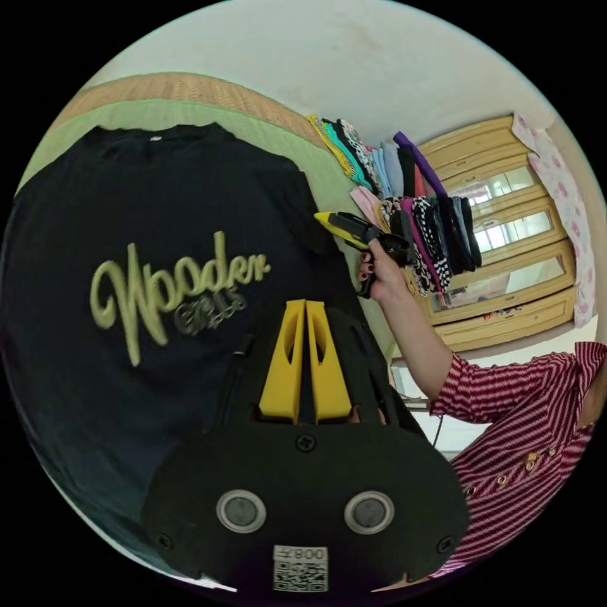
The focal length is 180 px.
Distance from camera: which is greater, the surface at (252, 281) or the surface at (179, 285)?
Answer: the surface at (252, 281)
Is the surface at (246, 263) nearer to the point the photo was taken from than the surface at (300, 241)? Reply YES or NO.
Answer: YES
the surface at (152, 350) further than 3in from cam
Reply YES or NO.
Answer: YES
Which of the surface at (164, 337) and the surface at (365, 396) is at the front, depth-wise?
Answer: the surface at (365, 396)
